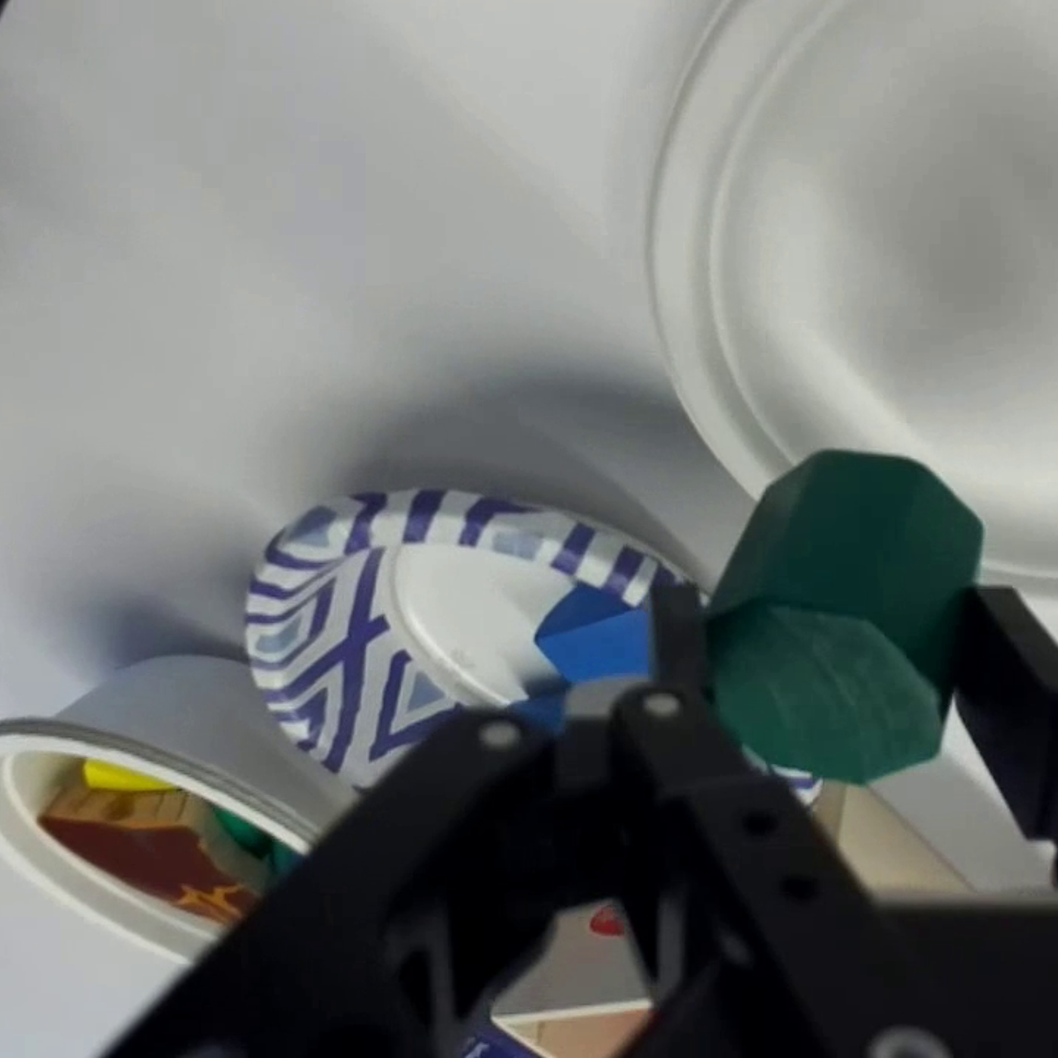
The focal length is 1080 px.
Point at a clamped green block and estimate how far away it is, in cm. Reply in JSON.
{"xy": [850, 575], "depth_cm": 15.8}
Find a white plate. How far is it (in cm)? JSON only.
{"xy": [1032, 215], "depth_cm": 18.4}
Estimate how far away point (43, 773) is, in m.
0.355
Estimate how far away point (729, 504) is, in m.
0.251
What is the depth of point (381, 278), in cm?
23.4
